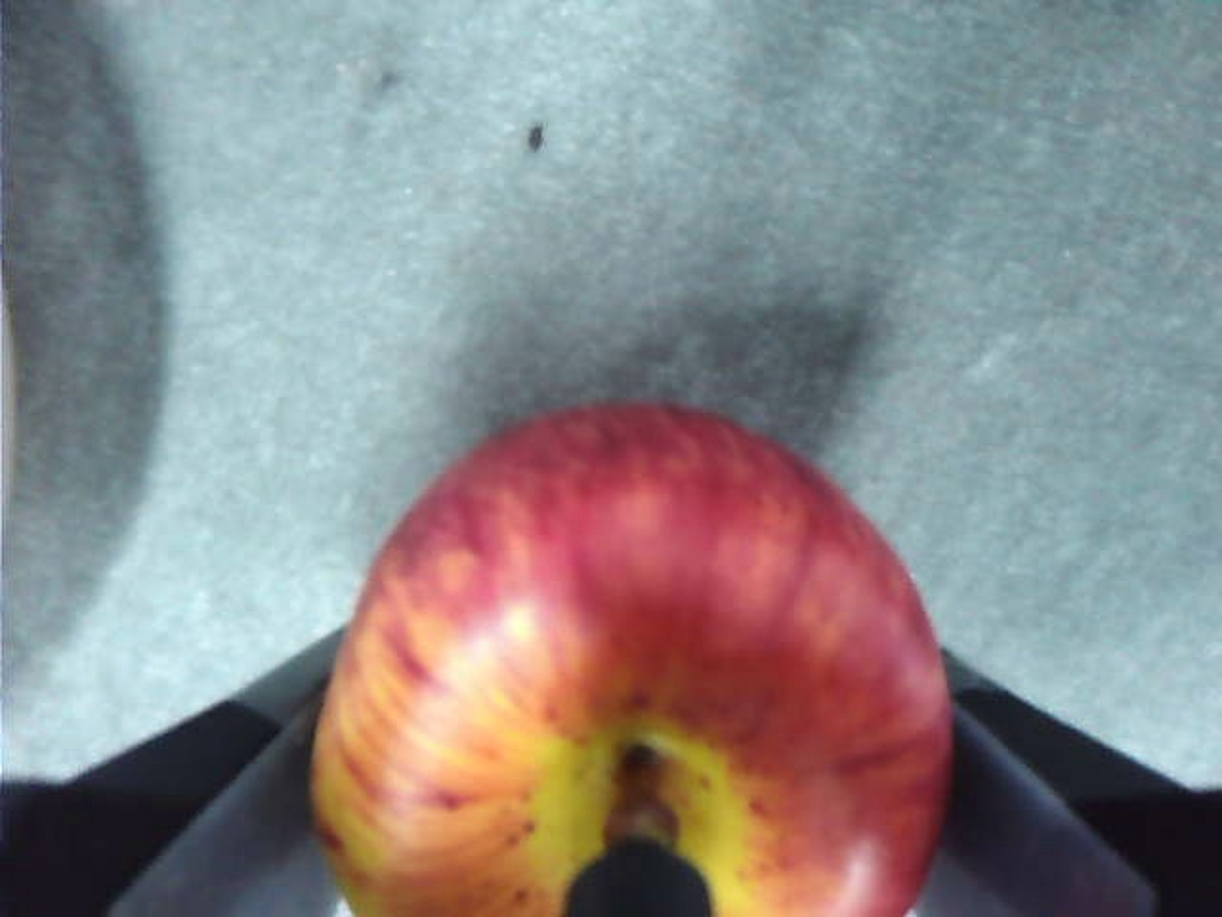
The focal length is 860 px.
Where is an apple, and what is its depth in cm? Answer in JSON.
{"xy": [631, 633], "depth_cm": 7.7}
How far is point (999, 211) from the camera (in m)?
0.140
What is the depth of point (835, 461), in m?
0.147
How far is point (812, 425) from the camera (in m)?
0.146
